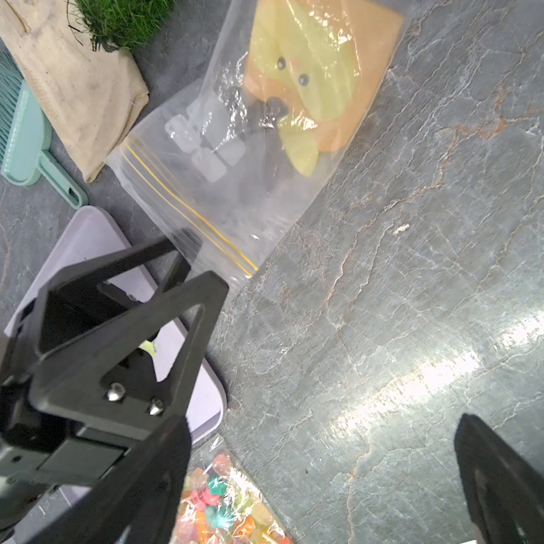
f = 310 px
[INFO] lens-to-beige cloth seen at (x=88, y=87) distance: 31.8 cm
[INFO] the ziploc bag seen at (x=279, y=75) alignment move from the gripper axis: 3.1 cm left and 10.0 cm up
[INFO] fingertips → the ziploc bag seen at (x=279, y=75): 22.5 cm
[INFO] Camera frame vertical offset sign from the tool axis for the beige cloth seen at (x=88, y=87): Up
